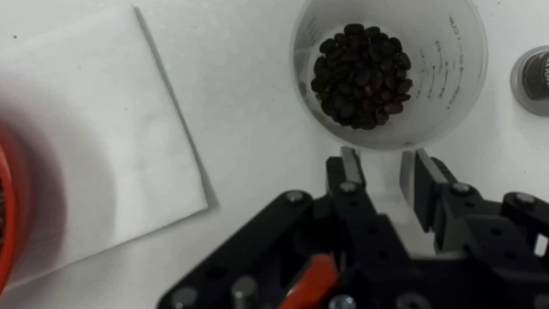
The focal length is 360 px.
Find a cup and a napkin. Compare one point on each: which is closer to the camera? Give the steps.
Cup: pixel (444, 111), depth ≈ 17.7 cm
Napkin: pixel (117, 151), depth ≈ 23.6 cm
Depths: 17.7 < 23.6
Closer: cup
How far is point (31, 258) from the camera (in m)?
0.234
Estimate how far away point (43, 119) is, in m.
0.234
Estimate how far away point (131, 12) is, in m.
0.237
